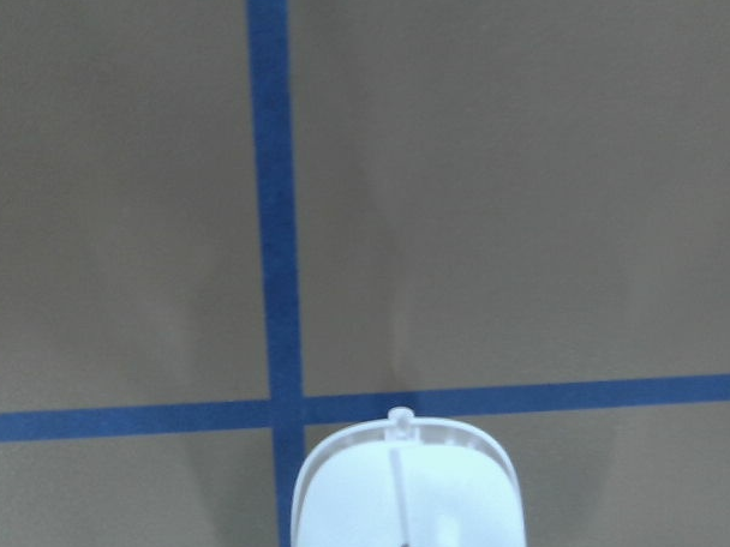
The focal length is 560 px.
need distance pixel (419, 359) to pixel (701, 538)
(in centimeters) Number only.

13

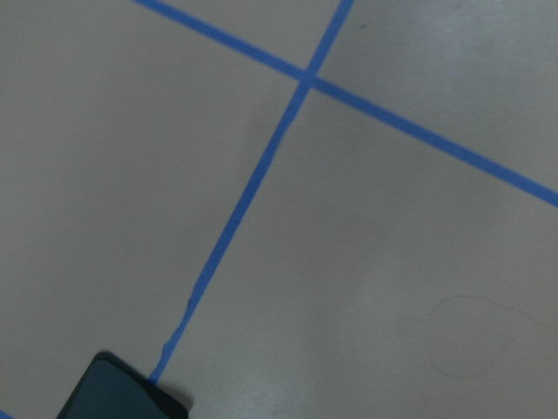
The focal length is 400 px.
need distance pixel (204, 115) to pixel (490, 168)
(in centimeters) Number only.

23

